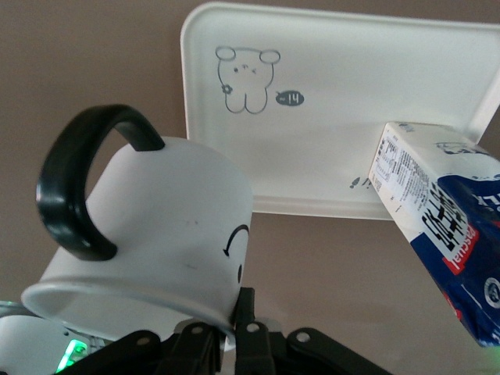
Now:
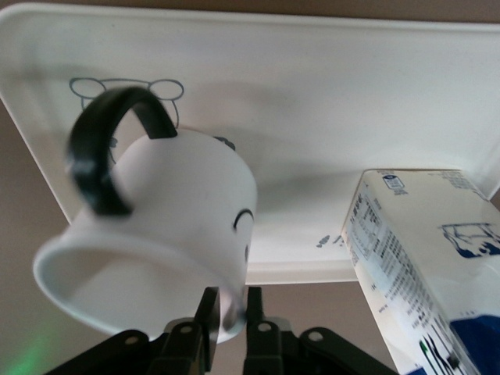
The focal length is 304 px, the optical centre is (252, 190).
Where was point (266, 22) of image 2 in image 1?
[333, 19]
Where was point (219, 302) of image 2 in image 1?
moved
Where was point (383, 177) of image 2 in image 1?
[399, 125]
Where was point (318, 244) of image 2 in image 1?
[351, 185]
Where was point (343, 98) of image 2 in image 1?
[374, 68]
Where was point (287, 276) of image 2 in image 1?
[326, 212]
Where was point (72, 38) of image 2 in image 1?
[225, 24]
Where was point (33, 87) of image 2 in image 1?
[195, 52]
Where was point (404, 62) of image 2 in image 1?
[412, 46]
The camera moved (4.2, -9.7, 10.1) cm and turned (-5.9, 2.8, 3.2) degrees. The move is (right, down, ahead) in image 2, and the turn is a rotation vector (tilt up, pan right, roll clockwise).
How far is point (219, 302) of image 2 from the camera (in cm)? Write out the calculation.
Same point in image 1: it moved, so can't triangulate
Depth by eye ≈ 15.3 cm
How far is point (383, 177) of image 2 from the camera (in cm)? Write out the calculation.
Same point in image 1: (399, 125)
Lens distortion: small
Corrected for the turn = (399, 125) rotated by (5.9, -2.8, -3.2) degrees = (380, 85)
Shift in y = 85 - 177 = -92 px
Pixels from centre = 85 - 190 = -105 px
Depth = (focal length · move down - pixels from centre · move ahead) / shift = (304 · (-9.7) - (-105) · 10.1) / (-92) = (-2948.8 - (-1060.5)) / (-92) = -1888.3 / (-92) = 20.5 cm
